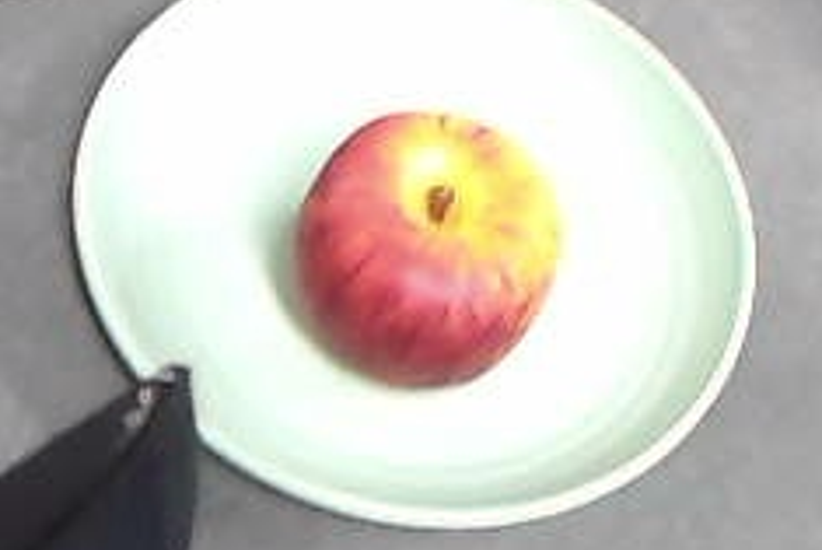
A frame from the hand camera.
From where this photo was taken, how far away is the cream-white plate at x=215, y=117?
19.1 inches
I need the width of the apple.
2.7 inches
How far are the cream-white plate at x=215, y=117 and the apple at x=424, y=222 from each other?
4.1 inches
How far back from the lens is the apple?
16.1 inches
